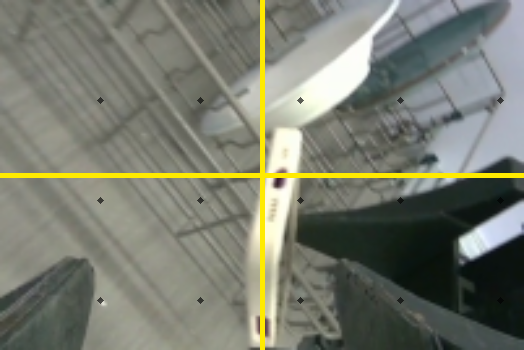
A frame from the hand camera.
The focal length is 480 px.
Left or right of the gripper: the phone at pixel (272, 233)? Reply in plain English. right
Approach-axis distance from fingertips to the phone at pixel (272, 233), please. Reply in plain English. I'd say 1.8 cm.
